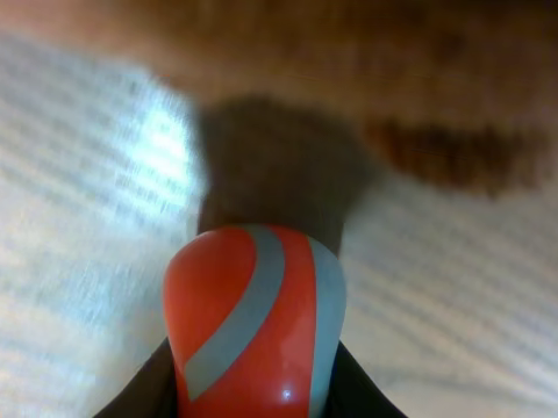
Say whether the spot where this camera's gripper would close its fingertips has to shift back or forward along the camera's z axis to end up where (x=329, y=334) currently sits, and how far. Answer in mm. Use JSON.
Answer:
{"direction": "back", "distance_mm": 20}

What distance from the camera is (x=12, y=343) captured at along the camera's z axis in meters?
0.137

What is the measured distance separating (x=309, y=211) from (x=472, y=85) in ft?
0.163

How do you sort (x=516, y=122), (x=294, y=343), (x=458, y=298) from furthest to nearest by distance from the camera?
(x=458, y=298)
(x=516, y=122)
(x=294, y=343)

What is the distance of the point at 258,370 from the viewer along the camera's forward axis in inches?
2.57

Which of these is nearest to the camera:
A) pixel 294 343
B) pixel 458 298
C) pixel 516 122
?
pixel 294 343

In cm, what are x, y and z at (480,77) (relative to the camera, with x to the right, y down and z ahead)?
(4.6, -3.0, 9.0)

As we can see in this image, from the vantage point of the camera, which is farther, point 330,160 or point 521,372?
point 521,372

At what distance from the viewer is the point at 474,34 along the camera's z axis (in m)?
0.086

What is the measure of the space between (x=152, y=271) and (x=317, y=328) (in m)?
0.067

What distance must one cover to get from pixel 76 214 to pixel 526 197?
0.415 feet

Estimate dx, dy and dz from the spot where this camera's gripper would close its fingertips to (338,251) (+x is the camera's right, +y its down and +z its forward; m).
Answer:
(0.027, -0.021, 0.020)

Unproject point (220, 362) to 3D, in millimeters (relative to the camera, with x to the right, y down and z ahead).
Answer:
(-10, 27, 65)

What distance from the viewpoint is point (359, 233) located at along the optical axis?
4.40 inches

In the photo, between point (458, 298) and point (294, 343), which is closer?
point (294, 343)

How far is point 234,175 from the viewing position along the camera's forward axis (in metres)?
0.102

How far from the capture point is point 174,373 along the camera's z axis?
67 mm

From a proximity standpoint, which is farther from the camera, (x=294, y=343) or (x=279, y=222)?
(x=279, y=222)

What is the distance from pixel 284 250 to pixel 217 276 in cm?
1.5

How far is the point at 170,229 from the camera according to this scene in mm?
110

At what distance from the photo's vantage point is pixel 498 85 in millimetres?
91

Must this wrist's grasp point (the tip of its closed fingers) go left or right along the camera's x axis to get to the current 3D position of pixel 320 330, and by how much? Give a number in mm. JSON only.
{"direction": "right", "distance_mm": 17}

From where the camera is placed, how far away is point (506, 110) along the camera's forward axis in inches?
3.72

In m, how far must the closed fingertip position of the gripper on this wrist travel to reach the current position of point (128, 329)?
0.059

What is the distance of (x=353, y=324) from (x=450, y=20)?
9.3cm

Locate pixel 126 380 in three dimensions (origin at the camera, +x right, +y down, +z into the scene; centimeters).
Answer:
(-6.2, 7.0, 14.7)

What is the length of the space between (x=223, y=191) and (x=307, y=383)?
2.17 inches
